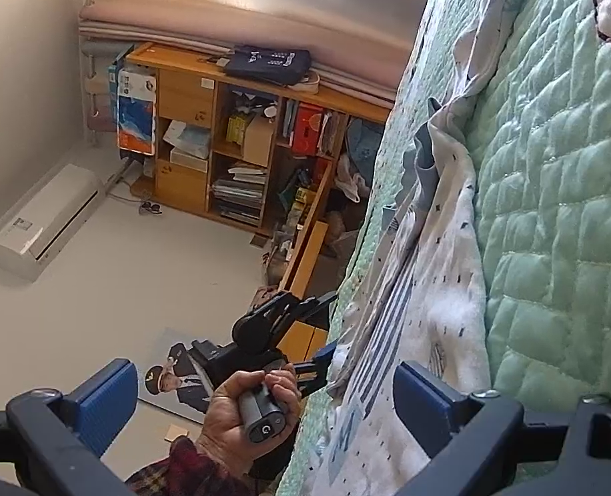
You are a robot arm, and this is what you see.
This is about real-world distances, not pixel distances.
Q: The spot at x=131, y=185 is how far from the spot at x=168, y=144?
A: 48.2 cm
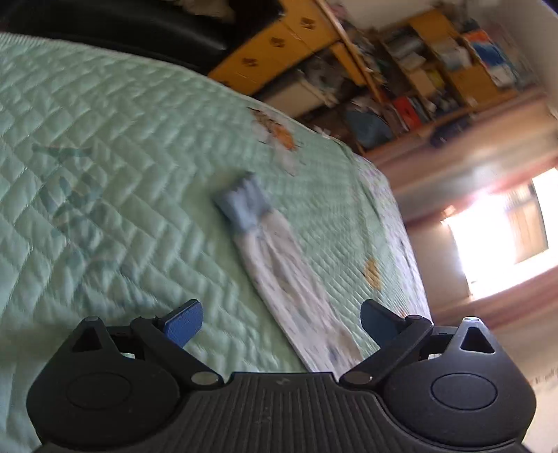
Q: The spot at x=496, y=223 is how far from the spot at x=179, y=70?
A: 282.5 cm
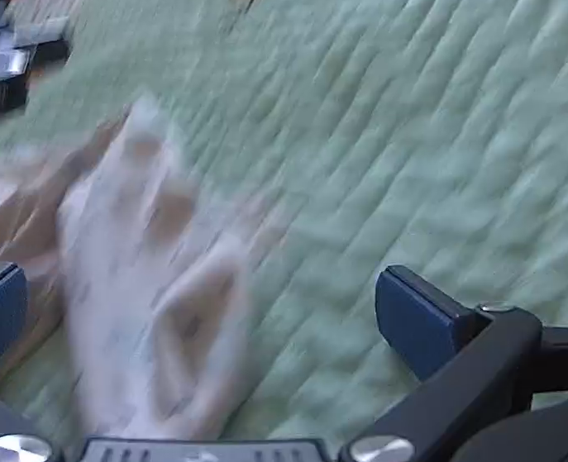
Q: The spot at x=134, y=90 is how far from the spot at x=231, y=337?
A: 28.4 cm
